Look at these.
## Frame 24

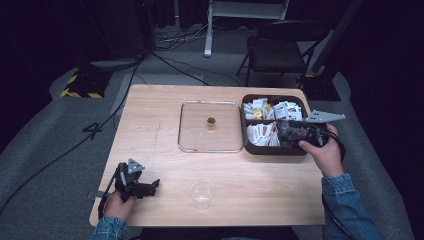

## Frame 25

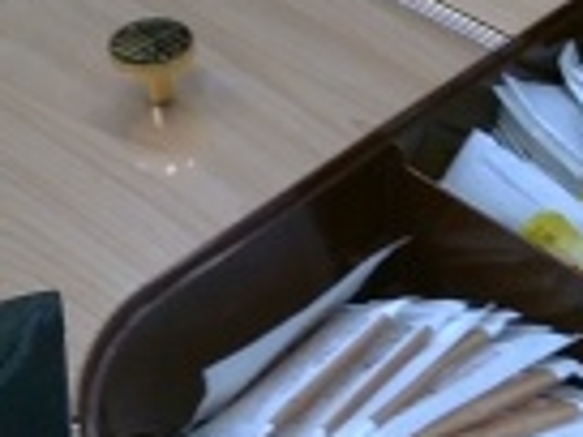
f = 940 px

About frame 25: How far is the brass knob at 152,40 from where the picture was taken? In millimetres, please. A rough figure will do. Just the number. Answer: 360
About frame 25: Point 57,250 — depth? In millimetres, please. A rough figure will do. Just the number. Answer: 323
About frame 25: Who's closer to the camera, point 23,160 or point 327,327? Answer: point 327,327
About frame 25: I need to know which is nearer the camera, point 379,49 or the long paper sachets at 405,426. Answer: long paper sachets at 405,426
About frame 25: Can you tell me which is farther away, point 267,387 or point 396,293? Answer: point 396,293
